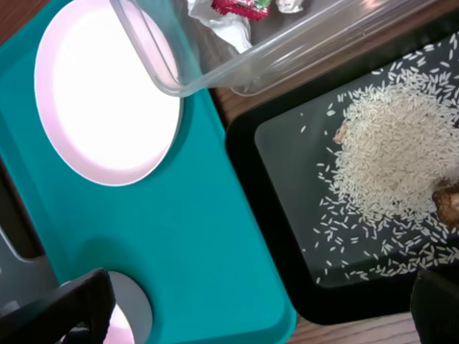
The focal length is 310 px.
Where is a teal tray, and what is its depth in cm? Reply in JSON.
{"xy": [165, 230], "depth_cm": 34.4}
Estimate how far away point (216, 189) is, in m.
0.31
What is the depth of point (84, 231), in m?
0.39
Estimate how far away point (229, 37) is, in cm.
26.1
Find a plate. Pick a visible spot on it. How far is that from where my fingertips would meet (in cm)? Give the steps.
Where the fingertips would meet: pixel (260, 286), depth ≈ 9.5 cm
Plate: pixel (111, 118), depth ≈ 33.4 cm
Forward = object depth − fingertip depth = 33.4 − 9.5 = 23.9 cm
Right of the fingertips ≈ -16.0 cm
Down from the fingertips ≈ -9.2 cm
Distance = √(forward² + right² + down²) = √(23.9² + (-16.0)² + (-9.2)²) = 30.2 cm
